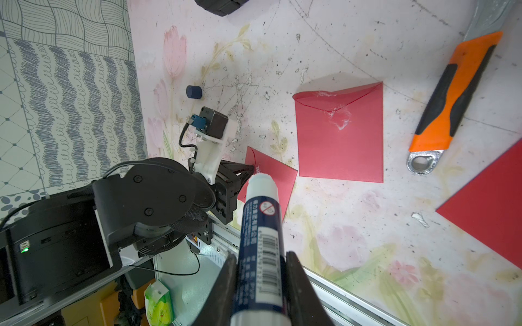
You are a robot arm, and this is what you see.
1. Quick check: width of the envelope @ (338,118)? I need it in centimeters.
10.7
